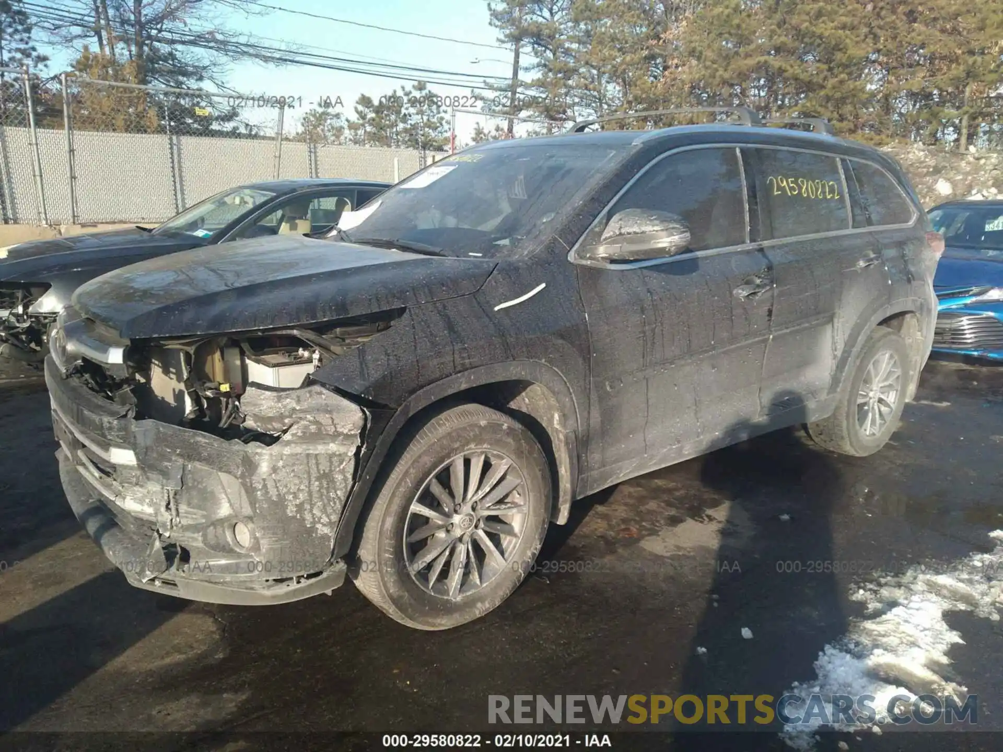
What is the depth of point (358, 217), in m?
4.17
